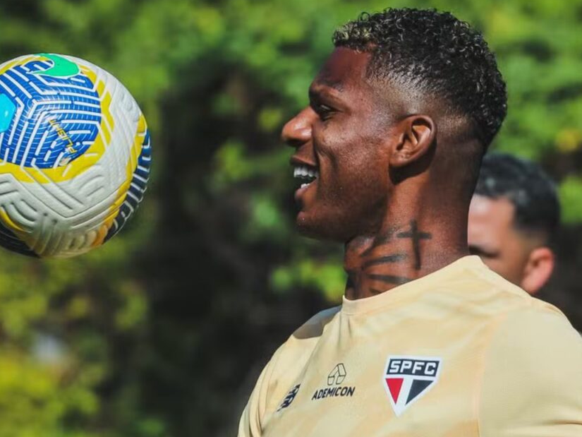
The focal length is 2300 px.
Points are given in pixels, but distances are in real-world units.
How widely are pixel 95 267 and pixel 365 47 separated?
1301 cm

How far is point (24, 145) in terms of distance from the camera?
21.1 feet

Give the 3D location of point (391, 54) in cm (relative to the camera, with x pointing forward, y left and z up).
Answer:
(626, -27, 45)

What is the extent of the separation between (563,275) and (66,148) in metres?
11.3

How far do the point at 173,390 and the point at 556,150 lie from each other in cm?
501

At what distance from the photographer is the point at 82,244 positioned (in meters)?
6.84

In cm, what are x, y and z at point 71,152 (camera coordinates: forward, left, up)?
(653, 62, 19)

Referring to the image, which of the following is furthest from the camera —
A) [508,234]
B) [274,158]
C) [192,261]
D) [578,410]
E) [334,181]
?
[192,261]

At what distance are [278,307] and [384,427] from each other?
12770mm

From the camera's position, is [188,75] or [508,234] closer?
[508,234]

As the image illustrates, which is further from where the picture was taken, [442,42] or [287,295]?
[287,295]

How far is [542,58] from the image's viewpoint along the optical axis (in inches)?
644

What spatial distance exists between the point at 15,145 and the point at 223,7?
44.3 feet

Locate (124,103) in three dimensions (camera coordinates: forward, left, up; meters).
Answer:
(6.88, 0.50, 0.34)

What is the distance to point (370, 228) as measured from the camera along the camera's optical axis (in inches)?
248

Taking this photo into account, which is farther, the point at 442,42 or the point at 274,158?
the point at 274,158

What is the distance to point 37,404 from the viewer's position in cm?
1925

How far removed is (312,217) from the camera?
6289mm

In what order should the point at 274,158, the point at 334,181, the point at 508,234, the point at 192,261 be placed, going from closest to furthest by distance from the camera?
the point at 334,181 → the point at 508,234 → the point at 274,158 → the point at 192,261

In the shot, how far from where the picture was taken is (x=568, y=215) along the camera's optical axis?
15645 mm

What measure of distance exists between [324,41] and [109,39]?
4.54m

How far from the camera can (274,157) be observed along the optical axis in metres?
16.1

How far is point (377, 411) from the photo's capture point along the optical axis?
561 cm
